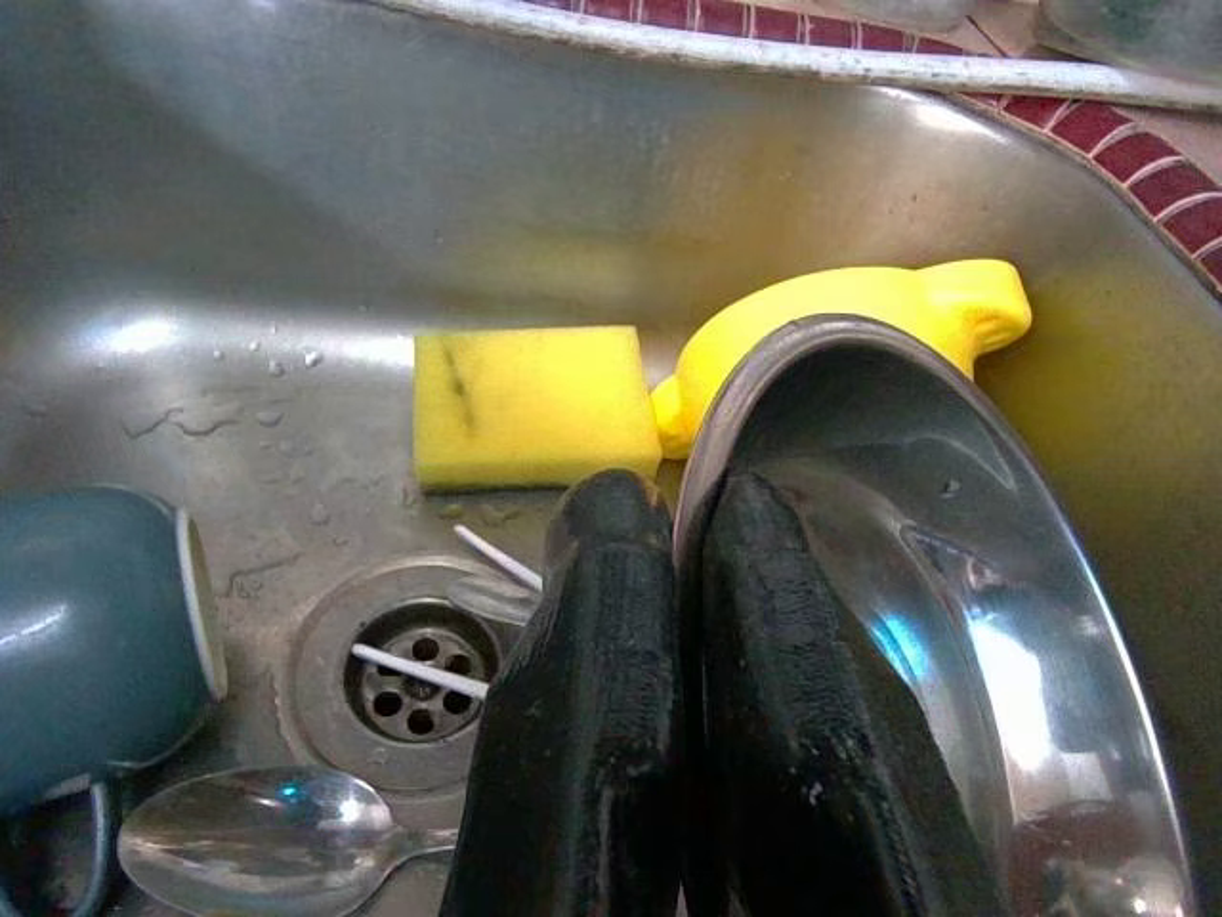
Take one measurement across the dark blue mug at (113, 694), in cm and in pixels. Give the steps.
True size ≈ 8.9 cm
Edge pixels: (113, 488), (113, 854)
Size in pixels = 854 − 488 = 366 px
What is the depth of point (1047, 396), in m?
0.241
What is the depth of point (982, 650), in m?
0.173
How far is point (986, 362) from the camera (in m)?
0.268
